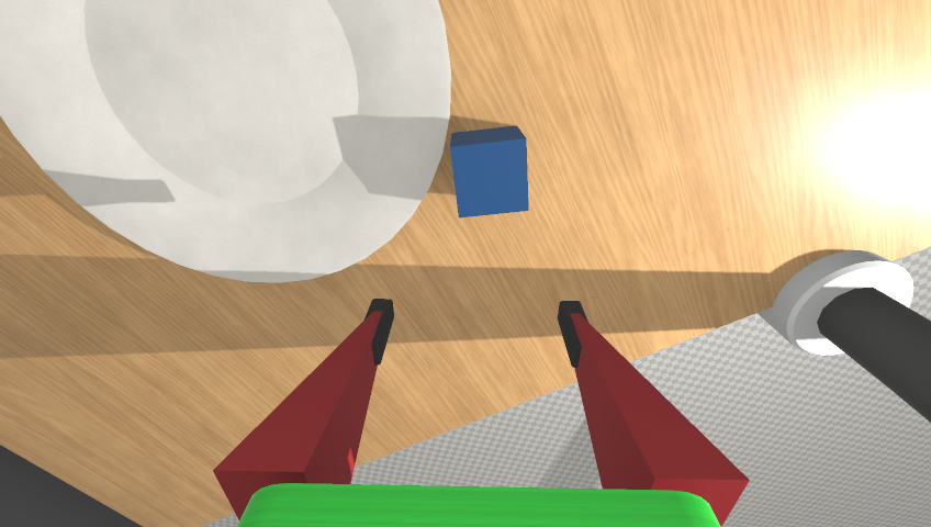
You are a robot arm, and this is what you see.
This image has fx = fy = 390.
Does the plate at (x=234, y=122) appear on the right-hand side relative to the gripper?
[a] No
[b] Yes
[a]
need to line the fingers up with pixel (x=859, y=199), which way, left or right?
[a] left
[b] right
[b]
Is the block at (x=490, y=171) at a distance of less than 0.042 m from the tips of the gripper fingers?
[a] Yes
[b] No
[b]
